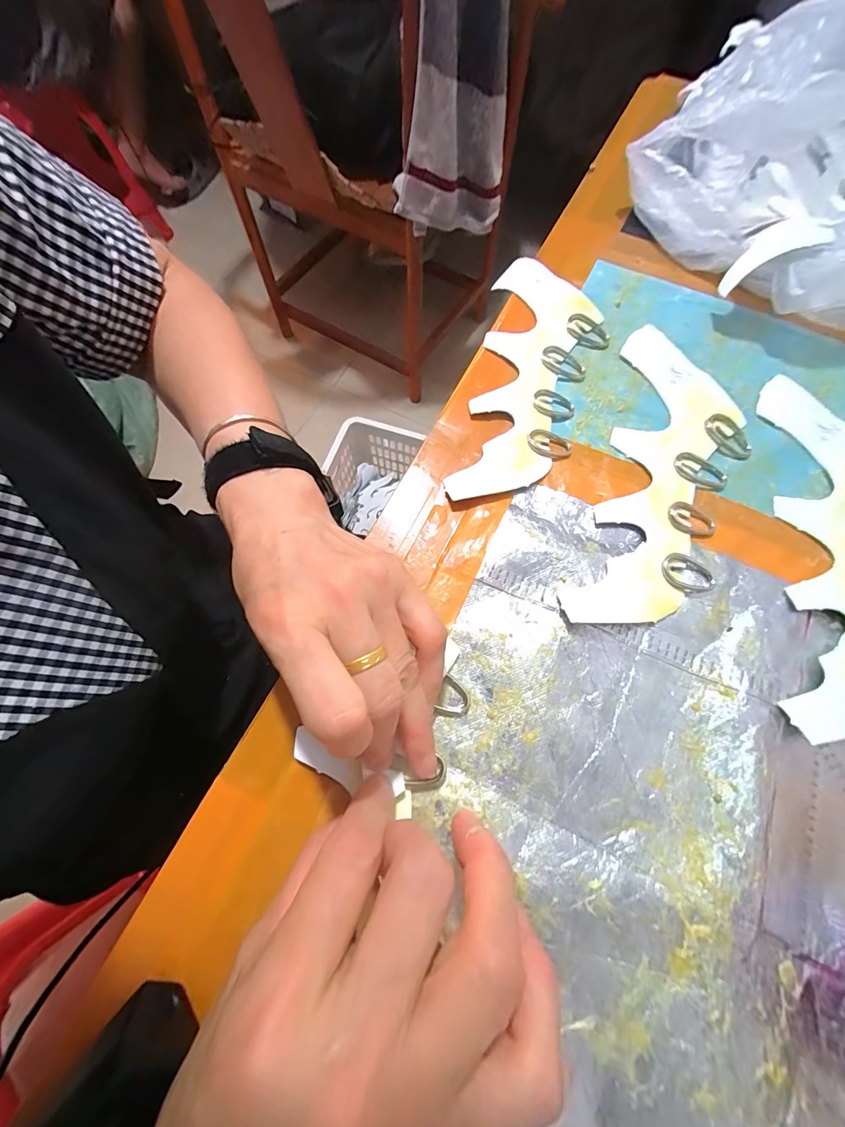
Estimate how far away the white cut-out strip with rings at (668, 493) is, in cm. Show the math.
Edge pixels: (657, 329), (581, 624)
Physical size ≈ 18.9 cm
Apparent size = √((657 - 581)² + (624 - 329)²) = 305 px
Focal length ≈ 390 px
Depth = focal length × physical size / apparent size = 390 × 18.9 / 305 = 24.2 cm
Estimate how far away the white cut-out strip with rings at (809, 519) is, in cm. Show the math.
Edge pixels: (797, 383), (826, 743)
Physical size ≈ 20.6 cm
Apparent size = √((826 - 797)² + (743 - 383)²) = 361 px
Depth = focal length × physical size / apparent size = 390 × 20.6 / 361 = 22.3 cm
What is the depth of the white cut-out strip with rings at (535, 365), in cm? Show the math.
Edge pixels: (536, 260), (477, 498)
Physical size ≈ 17.1 cm
Apparent size = √((536 - 477)² + (498 - 260)²) = 245 px
Depth = focal length × physical size / apparent size = 390 × 17.1 / 245 = 27.2 cm
